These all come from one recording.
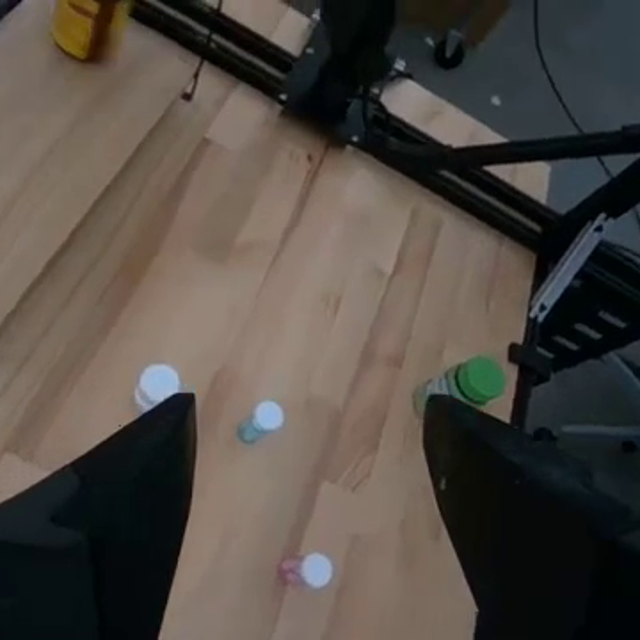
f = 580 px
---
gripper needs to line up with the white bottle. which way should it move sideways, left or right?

Left.

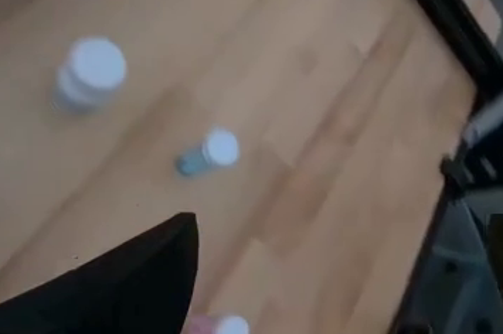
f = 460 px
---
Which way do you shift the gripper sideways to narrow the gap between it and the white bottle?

Left.

